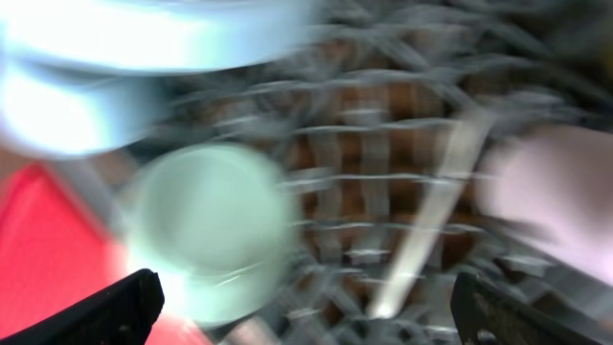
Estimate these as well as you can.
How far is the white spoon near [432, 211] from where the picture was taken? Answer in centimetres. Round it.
23
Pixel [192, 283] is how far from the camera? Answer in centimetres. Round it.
17
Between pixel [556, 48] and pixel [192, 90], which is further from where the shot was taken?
pixel [192, 90]
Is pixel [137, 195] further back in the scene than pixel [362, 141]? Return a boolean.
False
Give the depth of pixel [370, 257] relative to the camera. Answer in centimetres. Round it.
24
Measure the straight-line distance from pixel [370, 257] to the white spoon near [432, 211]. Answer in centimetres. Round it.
6
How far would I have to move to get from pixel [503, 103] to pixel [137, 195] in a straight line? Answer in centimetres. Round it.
24
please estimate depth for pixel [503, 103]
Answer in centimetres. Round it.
21
